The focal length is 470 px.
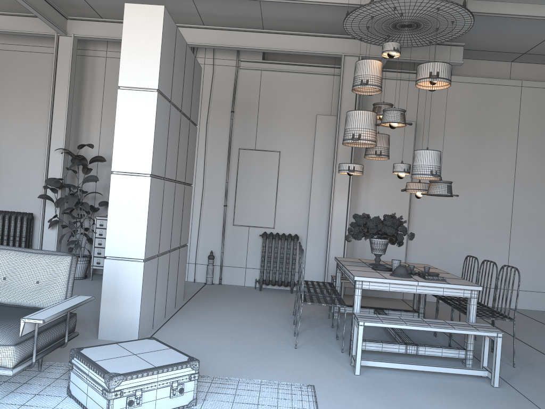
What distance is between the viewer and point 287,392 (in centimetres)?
358

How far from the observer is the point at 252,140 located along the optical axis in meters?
8.14

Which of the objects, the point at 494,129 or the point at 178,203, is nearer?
the point at 178,203

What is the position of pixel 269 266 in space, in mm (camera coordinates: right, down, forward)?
(-48, 1022, 7777)

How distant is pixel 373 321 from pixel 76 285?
4832mm

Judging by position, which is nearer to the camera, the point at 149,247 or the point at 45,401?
the point at 45,401

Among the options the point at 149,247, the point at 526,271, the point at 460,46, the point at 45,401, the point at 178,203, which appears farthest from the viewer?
the point at 526,271

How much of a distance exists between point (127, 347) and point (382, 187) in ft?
18.1

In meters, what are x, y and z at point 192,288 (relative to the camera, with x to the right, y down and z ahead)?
(-1.26, 1.34, 7.49)

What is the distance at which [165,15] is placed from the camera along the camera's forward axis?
460 cm

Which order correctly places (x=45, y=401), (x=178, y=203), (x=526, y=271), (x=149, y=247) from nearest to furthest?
1. (x=45, y=401)
2. (x=149, y=247)
3. (x=178, y=203)
4. (x=526, y=271)

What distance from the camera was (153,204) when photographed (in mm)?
4689

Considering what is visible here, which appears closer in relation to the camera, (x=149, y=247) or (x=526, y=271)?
(x=149, y=247)

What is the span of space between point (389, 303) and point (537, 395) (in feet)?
12.0

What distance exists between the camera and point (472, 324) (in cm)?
429

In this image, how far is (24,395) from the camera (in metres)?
3.18

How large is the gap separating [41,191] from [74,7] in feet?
10.2

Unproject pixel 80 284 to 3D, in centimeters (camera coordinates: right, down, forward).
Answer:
(-291, 121, 717)

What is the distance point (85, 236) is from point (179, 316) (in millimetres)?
2721

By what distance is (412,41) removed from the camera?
6107 mm

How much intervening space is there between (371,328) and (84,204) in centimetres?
475

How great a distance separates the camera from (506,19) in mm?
6740

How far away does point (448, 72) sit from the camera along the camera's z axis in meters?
5.44
